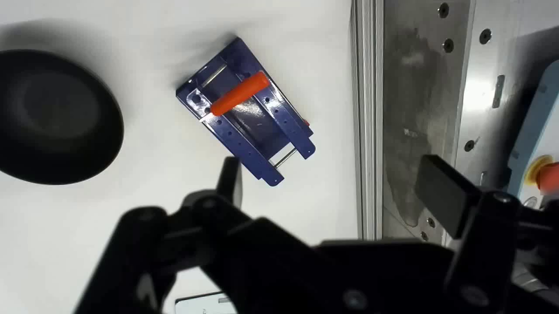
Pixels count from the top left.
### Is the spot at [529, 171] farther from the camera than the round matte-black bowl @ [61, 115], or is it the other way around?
The round matte-black bowl @ [61, 115]

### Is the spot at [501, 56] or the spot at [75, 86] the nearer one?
The spot at [501, 56]

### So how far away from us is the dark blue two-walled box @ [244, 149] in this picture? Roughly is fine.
Approximately 40 centimeters

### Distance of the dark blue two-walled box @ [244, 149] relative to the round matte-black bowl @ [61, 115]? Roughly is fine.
Approximately 22 centimeters

